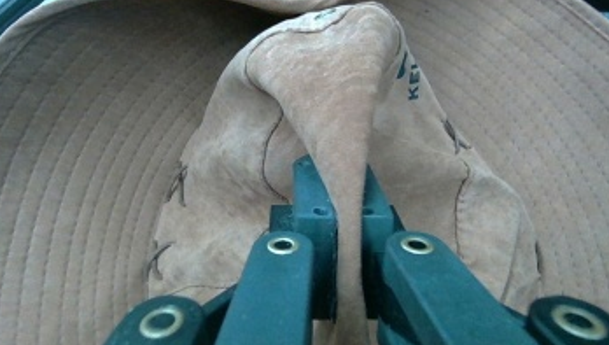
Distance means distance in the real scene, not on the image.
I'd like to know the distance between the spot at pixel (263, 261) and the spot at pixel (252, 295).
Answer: 0.9 cm.
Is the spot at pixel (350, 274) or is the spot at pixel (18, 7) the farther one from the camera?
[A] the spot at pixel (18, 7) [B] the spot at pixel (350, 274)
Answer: A
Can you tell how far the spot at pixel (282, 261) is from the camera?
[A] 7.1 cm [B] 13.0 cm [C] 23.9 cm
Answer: A
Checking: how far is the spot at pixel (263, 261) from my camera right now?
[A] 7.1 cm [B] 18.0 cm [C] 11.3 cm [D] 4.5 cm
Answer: A
